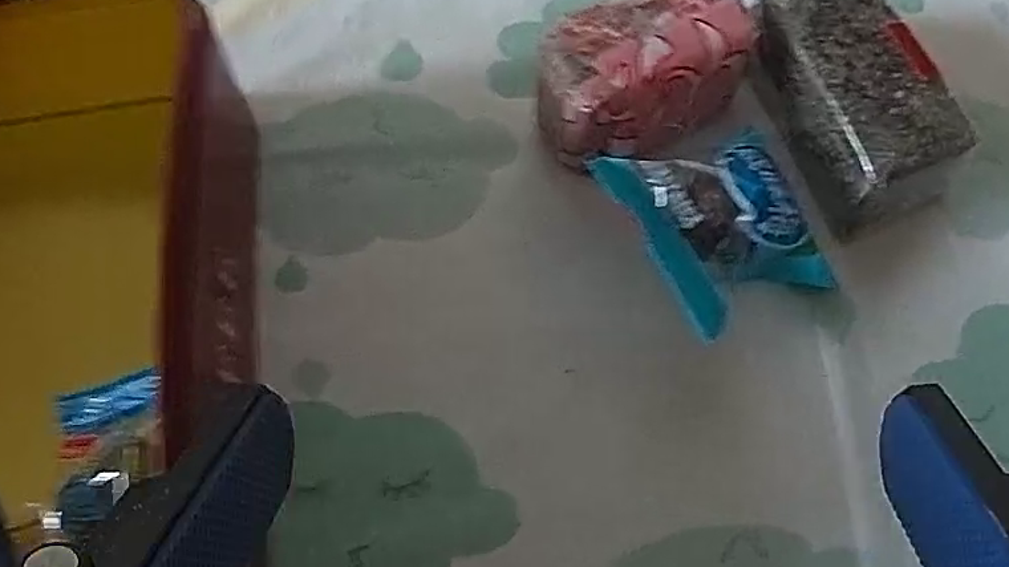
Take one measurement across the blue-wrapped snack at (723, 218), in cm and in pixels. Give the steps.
True span ≈ 3.4 cm
Edge pixels: (651, 253), (790, 187)
Span in the image = √((790 − 651)² + (253 − 187)²) = 154 px
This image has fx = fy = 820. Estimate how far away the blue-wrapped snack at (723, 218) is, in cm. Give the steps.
Distance from the camera = focal length × true span ÷ span in the image = 820 × 3.4 ÷ 154 = 18.1 cm
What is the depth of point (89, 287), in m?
0.170
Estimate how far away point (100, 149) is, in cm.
18.7
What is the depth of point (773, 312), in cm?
18.1
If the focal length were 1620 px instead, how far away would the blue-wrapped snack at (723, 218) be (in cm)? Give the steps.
Distance from the camera = focal length × true span ÷ span in the image = 1620 × 3.4 ÷ 154 = 35.8 cm
